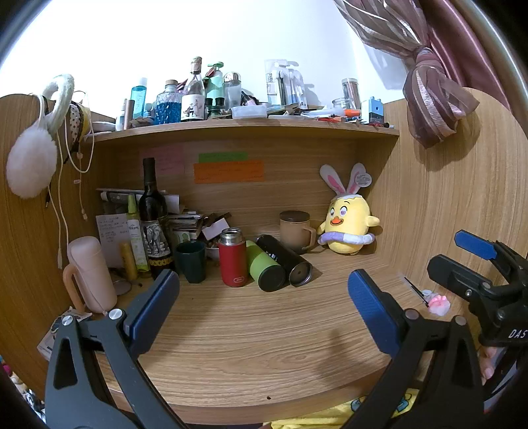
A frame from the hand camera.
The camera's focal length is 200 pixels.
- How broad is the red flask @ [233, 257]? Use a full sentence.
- The estimated width of the red flask @ [233, 257] is 6.0 cm.
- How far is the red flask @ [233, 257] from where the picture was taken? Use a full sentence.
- The red flask @ [233, 257] appears at a camera distance of 42.0 cm.
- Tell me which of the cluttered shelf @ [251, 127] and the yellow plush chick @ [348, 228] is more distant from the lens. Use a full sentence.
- Between the cluttered shelf @ [251, 127] and the yellow plush chick @ [348, 228], the more distant from the lens is the yellow plush chick.
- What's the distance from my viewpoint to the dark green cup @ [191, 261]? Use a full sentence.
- From where the picture was taken, the dark green cup @ [191, 261] is about 42.2 cm away.
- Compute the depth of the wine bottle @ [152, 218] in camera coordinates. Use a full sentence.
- Along the camera's viewing axis, the wine bottle @ [152, 218] is 39.6 cm out.
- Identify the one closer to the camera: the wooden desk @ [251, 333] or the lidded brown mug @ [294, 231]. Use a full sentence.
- Of the wooden desk @ [251, 333] and the lidded brown mug @ [294, 231], the one in front from the camera's view is the wooden desk.
